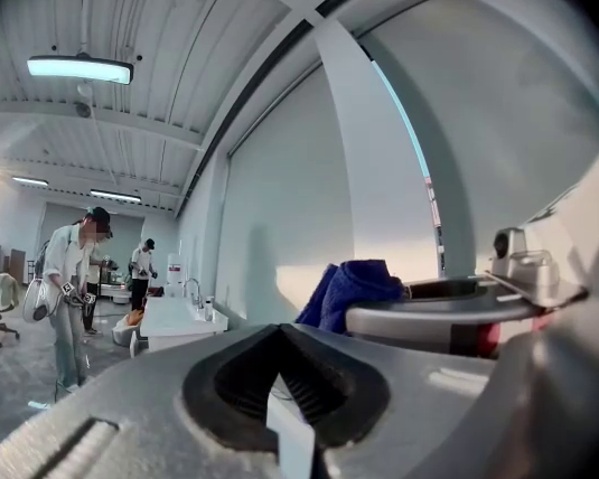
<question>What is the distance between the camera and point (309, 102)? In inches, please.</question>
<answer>39.3 in, roughly.</answer>
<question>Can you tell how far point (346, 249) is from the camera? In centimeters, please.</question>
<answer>It's about 65.4 cm away.</answer>
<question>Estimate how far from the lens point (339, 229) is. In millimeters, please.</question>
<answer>Depth: 693 mm.</answer>
